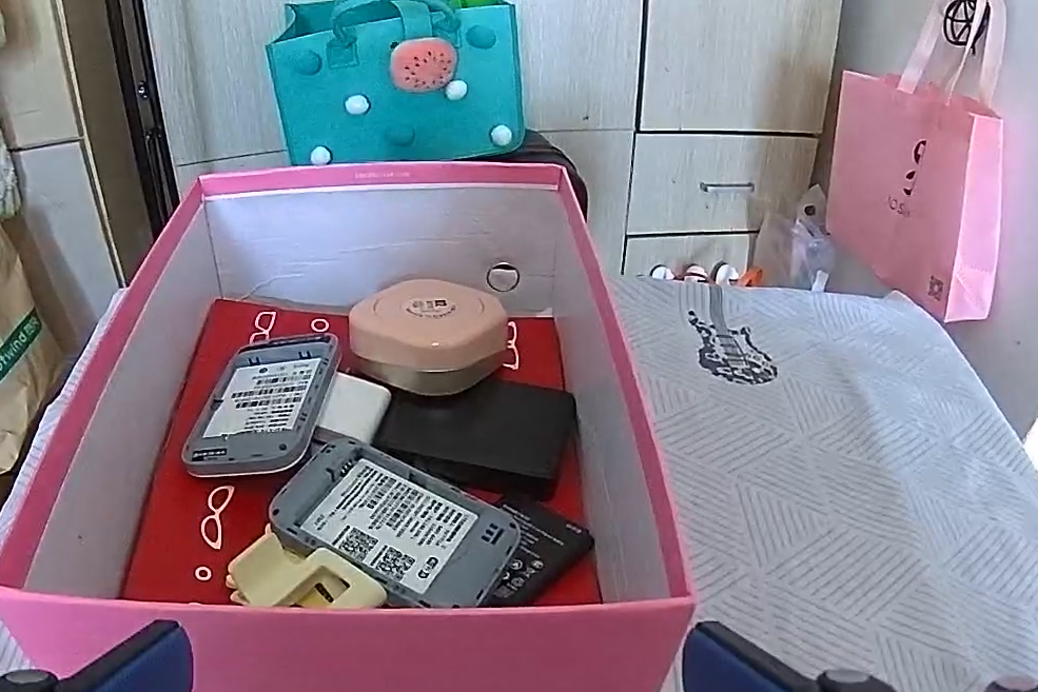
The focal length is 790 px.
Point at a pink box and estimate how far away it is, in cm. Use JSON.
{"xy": [455, 691], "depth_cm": 22.7}
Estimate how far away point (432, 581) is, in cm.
30.8
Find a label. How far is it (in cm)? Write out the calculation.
Pixel: (378, 520)
Endpoints: (328, 495), (450, 556)
Span in pixels = √((450 - 328)² + (556 - 495)²) = 136 px
Actual span ≈ 5.9 cm
Depth = focal length × actual span / span in pixels = 790 × 5.9 / 136 = 34.3 cm
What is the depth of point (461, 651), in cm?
21.1
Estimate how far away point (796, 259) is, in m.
1.177
